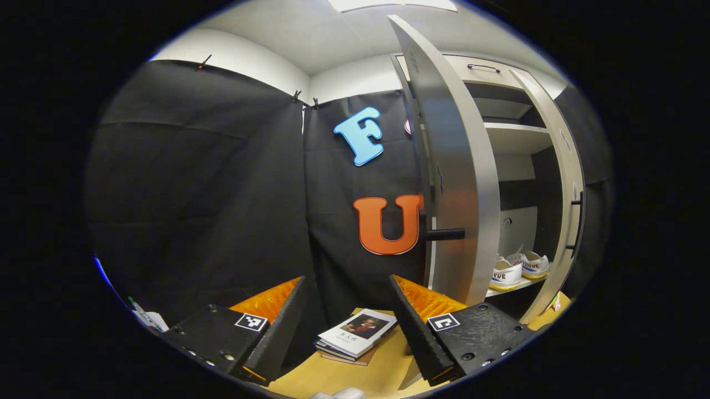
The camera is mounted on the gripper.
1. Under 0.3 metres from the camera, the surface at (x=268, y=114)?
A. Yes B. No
B
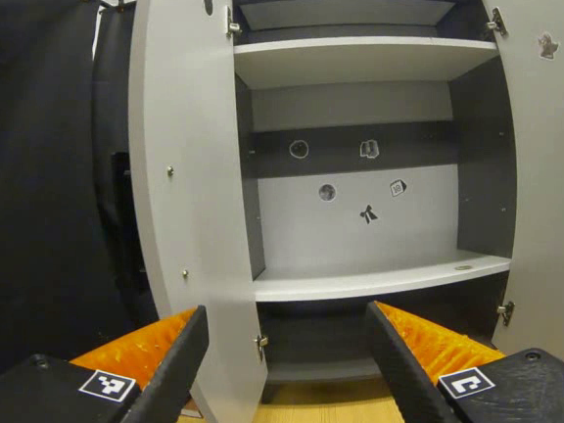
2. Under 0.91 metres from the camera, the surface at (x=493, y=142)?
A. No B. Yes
B
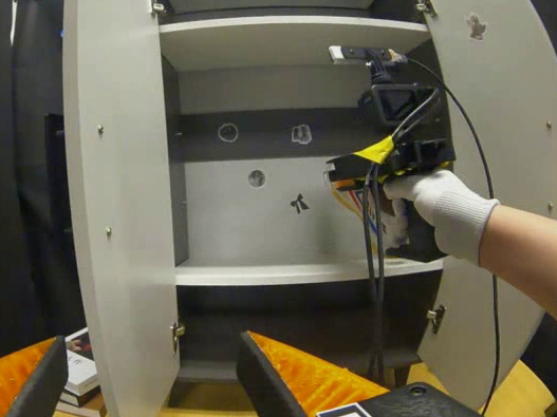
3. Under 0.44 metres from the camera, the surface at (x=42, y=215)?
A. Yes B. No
B
